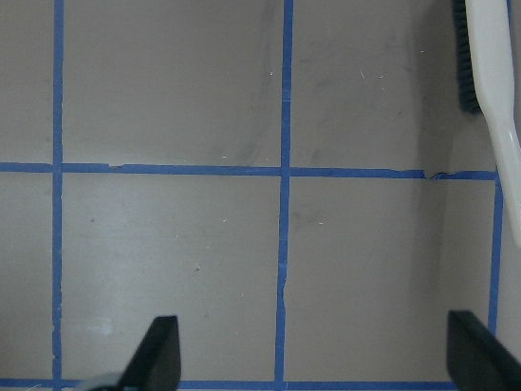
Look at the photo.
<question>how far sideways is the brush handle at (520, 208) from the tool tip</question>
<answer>Should be 209 millimetres to the right.</answer>
